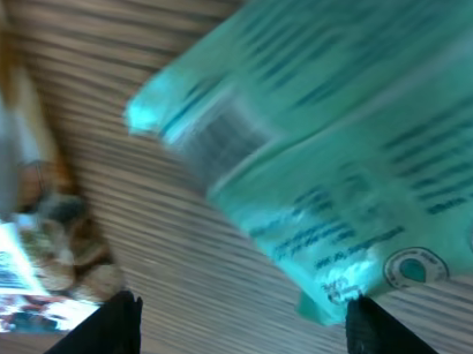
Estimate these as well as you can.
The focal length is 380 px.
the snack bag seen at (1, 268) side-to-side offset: 8 cm to the left.
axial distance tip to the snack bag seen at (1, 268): 2 cm.
